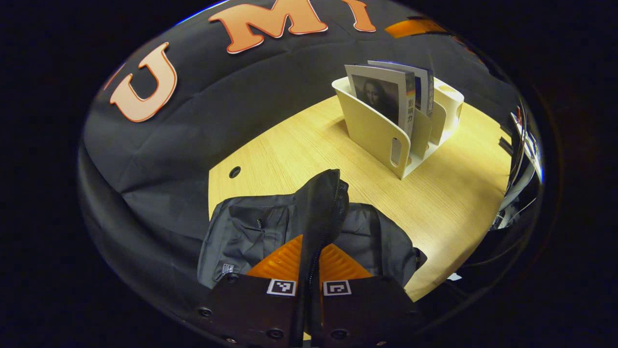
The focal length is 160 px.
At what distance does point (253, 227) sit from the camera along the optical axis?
287 mm

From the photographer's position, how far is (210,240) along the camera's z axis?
26.3 centimetres

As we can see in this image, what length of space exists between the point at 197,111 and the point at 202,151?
208mm

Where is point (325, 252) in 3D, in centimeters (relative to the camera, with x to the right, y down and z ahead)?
(1.3, 6.9, 10.5)

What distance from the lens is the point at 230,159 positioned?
60.1 cm

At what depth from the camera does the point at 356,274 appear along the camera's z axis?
2.96 inches

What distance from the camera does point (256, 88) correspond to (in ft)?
1.498

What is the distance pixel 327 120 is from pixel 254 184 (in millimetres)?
358

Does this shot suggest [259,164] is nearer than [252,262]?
No

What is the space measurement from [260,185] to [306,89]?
1.550 ft

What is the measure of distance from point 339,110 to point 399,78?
40.5cm

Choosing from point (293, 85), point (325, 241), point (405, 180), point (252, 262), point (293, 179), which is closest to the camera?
point (325, 241)

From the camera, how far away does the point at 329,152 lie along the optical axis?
1.429 feet

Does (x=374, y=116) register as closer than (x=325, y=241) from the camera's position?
No

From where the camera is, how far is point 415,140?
0.960ft

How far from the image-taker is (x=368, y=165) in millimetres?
364

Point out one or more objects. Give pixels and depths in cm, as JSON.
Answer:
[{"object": "portrait cover", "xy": [379, 96], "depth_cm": 25.3}]

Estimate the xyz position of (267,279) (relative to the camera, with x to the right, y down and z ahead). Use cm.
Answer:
(-2.3, 6.6, 6.5)
